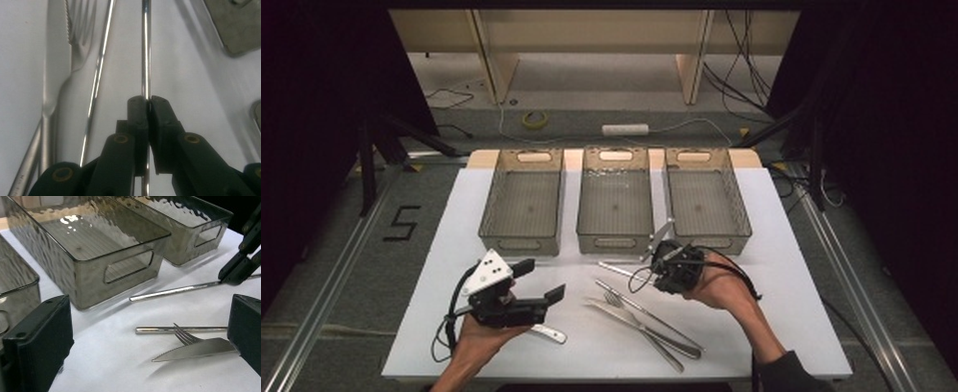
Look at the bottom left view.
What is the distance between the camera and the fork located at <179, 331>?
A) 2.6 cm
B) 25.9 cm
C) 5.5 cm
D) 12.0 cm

B)

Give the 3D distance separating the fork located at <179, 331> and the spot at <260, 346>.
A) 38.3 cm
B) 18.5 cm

B)

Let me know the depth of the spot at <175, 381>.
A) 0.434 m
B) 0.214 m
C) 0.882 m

B)

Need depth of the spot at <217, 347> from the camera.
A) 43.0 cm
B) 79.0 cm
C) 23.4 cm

C)

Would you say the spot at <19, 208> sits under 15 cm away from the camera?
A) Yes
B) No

B)

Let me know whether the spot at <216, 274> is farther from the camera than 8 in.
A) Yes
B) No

A)

